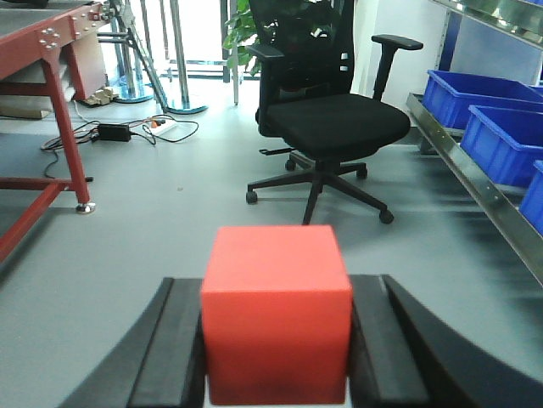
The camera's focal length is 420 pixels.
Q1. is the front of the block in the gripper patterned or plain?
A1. it's plain, with no pattern or markings that i can see.

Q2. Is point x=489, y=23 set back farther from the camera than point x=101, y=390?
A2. yes

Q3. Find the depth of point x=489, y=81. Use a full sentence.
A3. From the lens, point x=489, y=81 is about 6.5 ft away.

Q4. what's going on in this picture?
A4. a gripper is holding a red-orange block up in front of a room with an office chair, a red-framed table and a metal rack of blue bins.

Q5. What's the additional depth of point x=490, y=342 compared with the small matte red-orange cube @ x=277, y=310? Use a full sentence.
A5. Relative to the camera, point x=490, y=342 is deeper than the small matte red-orange cube @ x=277, y=310 by 3.8 ft.

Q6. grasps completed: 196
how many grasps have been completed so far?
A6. 196 grasps have been completed.

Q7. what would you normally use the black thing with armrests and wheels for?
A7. it's an office chair, so it's for sitting on, usually at a desk.

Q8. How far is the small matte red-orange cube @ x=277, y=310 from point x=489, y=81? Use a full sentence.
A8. The 3D distance between the small matte red-orange cube @ x=277, y=310 and point x=489, y=81 comes to 7.2 ft.

